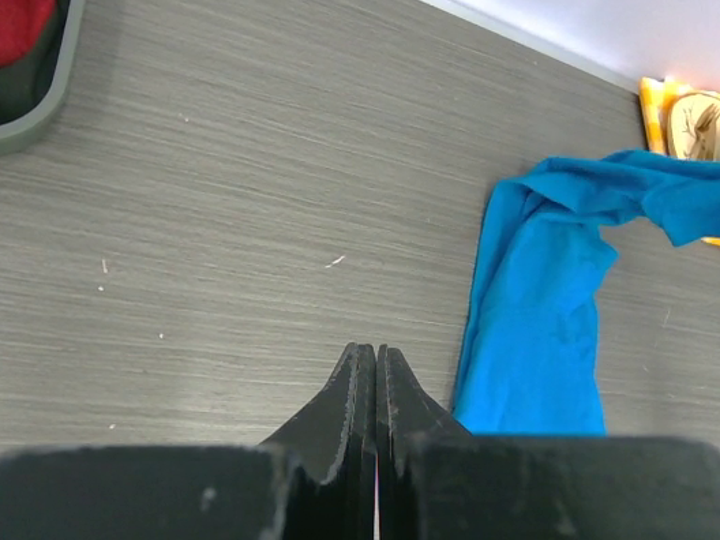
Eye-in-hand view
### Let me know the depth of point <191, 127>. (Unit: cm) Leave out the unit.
47

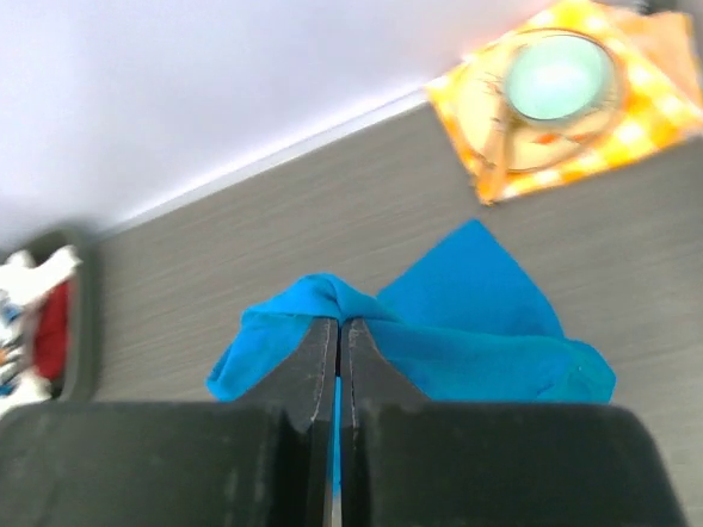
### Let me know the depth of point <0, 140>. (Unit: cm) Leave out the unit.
66

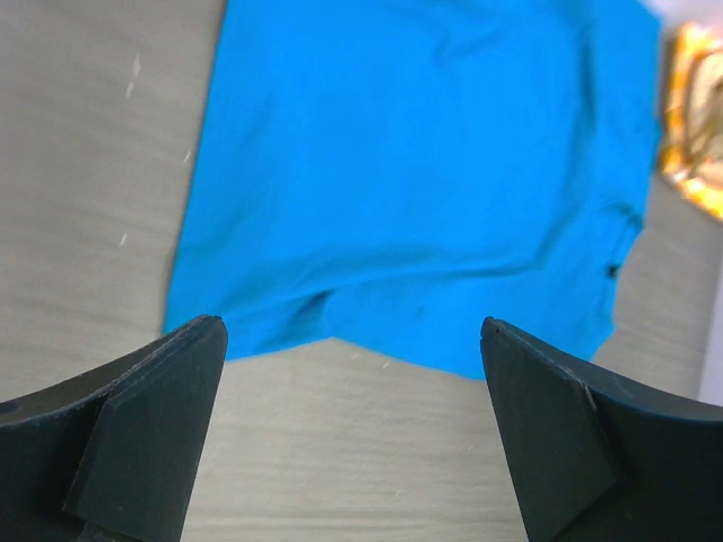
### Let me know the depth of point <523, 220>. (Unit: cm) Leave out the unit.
48

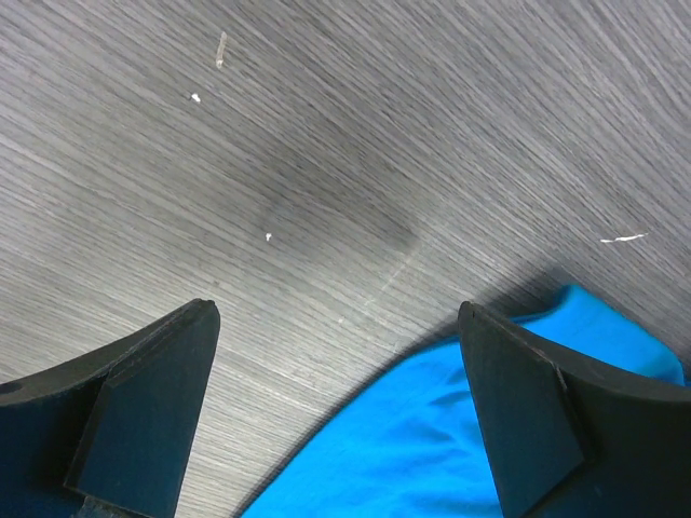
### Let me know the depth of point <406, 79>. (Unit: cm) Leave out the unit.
15

